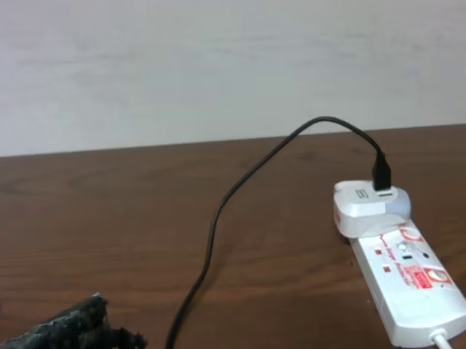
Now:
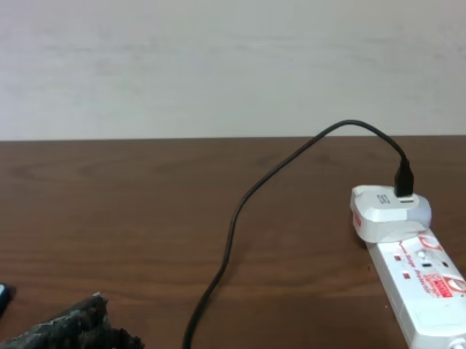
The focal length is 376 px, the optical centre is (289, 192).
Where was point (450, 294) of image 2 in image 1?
[430, 285]
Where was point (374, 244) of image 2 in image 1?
[355, 239]
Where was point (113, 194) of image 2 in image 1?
[98, 204]
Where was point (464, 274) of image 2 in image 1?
[445, 264]
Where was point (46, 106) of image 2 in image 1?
[30, 121]
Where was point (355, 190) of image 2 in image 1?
[337, 186]
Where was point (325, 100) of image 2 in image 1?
[308, 98]
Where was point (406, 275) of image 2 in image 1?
[386, 269]
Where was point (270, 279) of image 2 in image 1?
[253, 280]
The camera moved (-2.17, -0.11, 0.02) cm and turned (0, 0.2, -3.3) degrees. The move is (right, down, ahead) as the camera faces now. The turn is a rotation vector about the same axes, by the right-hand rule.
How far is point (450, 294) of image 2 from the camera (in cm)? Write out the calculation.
Match in image 1: (430, 285)
Lens distortion: small
With the camera's turn undone = (430, 285) rotated by (0, -0.2, 3.3) degrees = (423, 293)
Parallax in x = 423 − 450 = -27 px
Pixels from centre = 423 − 289 = 134 px
Depth = (focal length × move right − pixels from centre × move ahead) ÷ parallax = (376 × (-2.17) − 134 × 0.02) ÷ (-27) = (-815.92 − 2.68) ÷ (-27) = -818.6 ÷ (-27) = 30.3 cm
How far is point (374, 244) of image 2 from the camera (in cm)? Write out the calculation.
Match in image 1: (355, 239)
Lens distortion: small
With the camera's turn undone = (355, 239) rotated by (0, -0.2, 3.3) degrees = (351, 243)
Parallax in x = 351 − 374 = -23 px
Pixels from centre = 351 − 289 = 62 px
Depth = (focal length × move right − pixels from centre × move ahead) ÷ parallax = (376 × (-2.17) − 62 × 0.02) ÷ (-23) = (-815.92 − 1.24) ÷ (-23) = -817.16 ÷ (-23) = 35.5 cm
